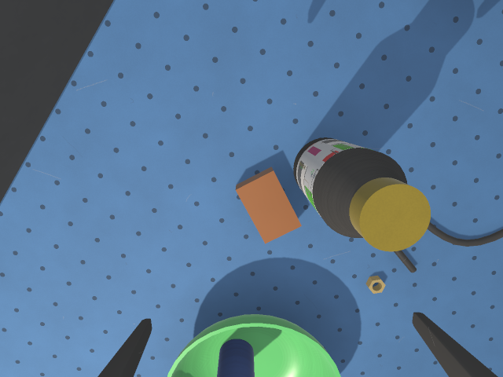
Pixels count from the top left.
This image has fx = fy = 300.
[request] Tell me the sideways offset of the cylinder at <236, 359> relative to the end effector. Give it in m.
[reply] 0.022 meters to the left.
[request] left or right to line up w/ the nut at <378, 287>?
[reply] Right.
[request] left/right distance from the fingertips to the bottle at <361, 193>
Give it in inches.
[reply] 1.5 inches to the right.
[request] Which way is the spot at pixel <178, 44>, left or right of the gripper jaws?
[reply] Left.
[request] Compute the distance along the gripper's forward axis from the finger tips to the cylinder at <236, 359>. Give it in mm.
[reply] 115 millimeters.
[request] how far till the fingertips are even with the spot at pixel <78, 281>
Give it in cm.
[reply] 14.4 centimeters.
